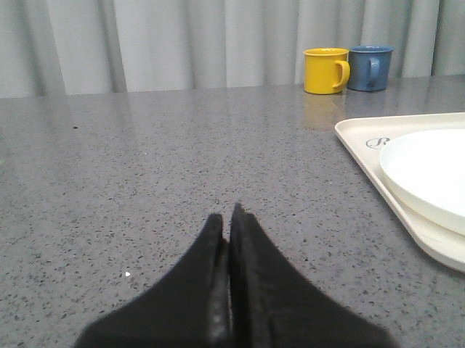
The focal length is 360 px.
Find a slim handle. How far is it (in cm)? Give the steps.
Pixel: (373, 61)
Edge pixels: (373, 85), (374, 58)
Span in pixels = sqrt((374 - 373)^2 + (85 - 58)^2) = 27 px
Real span ≈ 4.4 cm
Depth = focal length * real span / span in pixels = 360 * 4.4 / 27 = 58.7 cm
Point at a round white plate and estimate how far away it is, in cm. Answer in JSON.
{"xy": [422, 163], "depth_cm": 33.8}
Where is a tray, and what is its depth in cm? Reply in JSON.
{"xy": [364, 135], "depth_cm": 41.6}
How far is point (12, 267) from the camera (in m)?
0.239
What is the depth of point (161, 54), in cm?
67.0
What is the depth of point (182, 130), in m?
0.479
